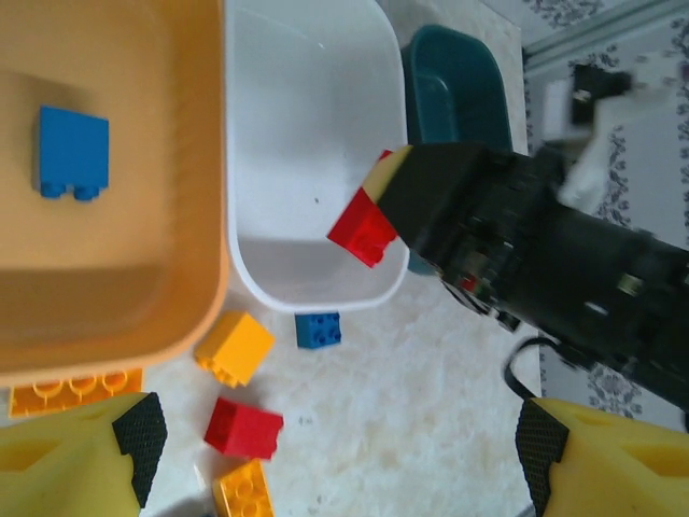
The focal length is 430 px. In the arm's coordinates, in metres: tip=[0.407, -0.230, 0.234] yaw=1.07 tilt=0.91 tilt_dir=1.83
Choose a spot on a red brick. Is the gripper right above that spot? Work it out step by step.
Red brick: at (365, 228)
Where the gripper would land: (127, 357)
Offset right in the image ≈ 0.112 m
Offset up in the image ≈ 0.072 m
Image right, in the arm's axes = (cos(yaw), sin(yaw)) = (cos(1.07), sin(1.07)) = (0.480, 0.877)
Image up, in the arm's axes = (-sin(yaw), cos(yaw)) = (-0.877, 0.480)
Move = offset right × image right + offset up × image up = 0.112 × (0.480, 0.877) + 0.072 × (-0.877, 0.480) = (-0.009, 0.133) m
New position = tip + move = (0.407, -0.230) + (-0.009, 0.133) = (0.398, -0.097) m
Length of the move = √((-0.009)² + 0.133²) = 0.133 m
Lined up (within 0.02 m)? 0.133 ≥ 0.02, so no
